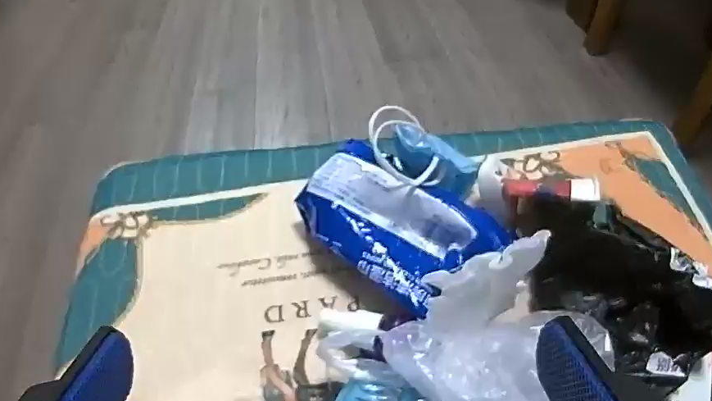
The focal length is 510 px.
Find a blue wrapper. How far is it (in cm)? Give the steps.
Location: (397, 232)
Opposite edges: (363, 274), (428, 187)
Size in the image = √((428 - 363)² + (274 - 187)²) = 109 px
Actual size ≈ 6.5 cm
Depth = focal length × actual size / size in the image = 510 × 6.5 / 109 = 30.4 cm
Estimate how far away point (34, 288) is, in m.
0.607
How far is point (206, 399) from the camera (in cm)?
27.4
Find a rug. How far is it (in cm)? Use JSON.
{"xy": [197, 254], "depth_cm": 34.8}
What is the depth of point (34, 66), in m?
1.035
